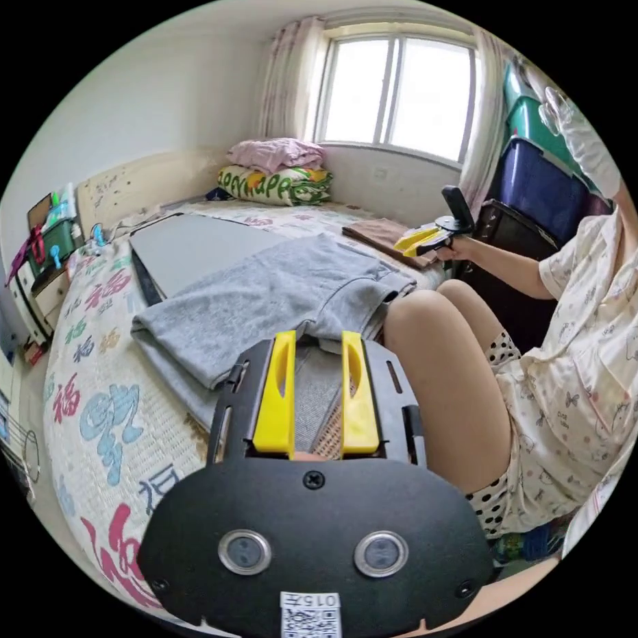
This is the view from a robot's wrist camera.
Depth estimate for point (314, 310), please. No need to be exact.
About 16in.
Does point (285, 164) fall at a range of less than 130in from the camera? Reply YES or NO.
YES.
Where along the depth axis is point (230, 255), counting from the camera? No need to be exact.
About 29in.
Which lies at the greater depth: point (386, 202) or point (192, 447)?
Point (386, 202).
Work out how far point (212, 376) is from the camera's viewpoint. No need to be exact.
About 12in.
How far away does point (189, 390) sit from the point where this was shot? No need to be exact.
About 13in.
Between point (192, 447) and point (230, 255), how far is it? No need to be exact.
About 28in.
